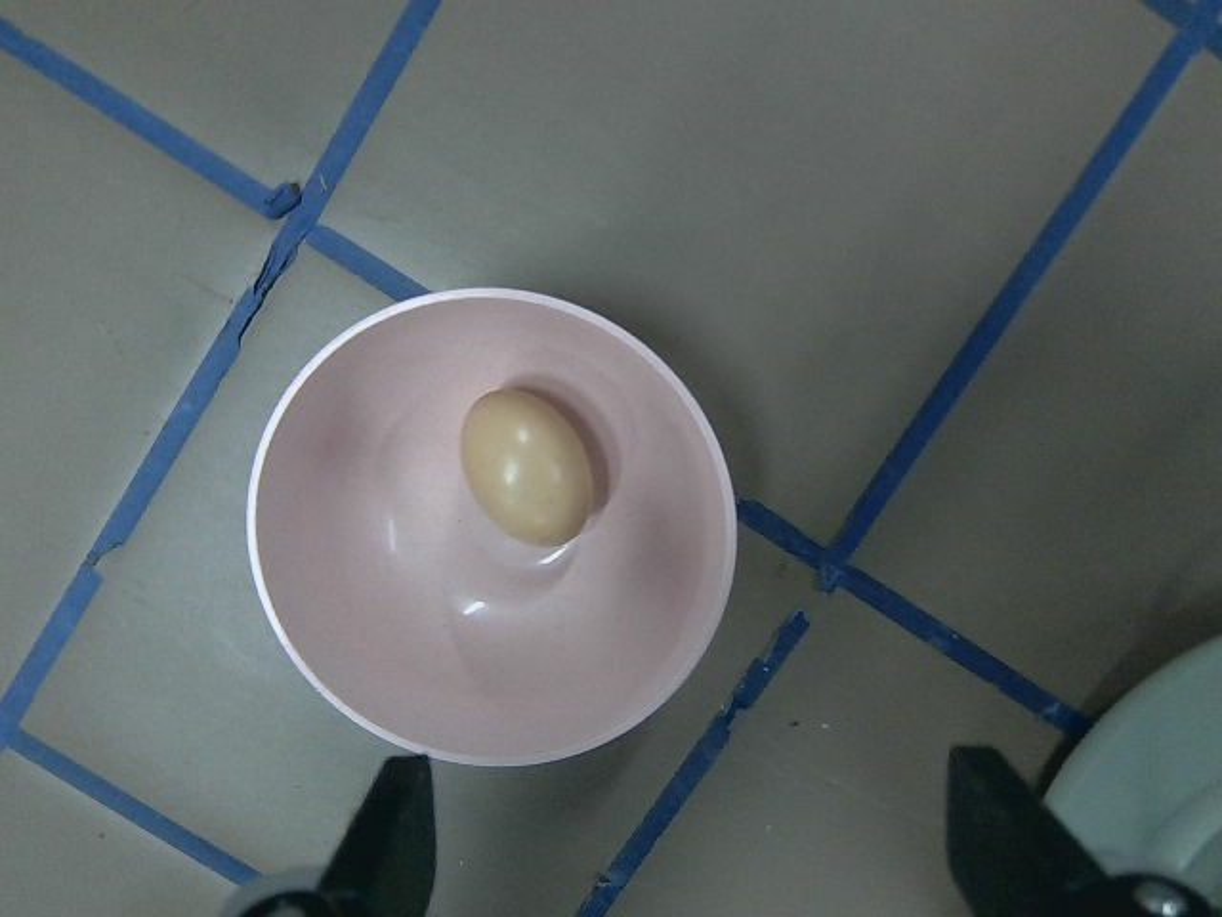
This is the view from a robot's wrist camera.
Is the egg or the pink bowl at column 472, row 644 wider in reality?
the pink bowl
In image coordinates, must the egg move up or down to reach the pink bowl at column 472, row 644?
down
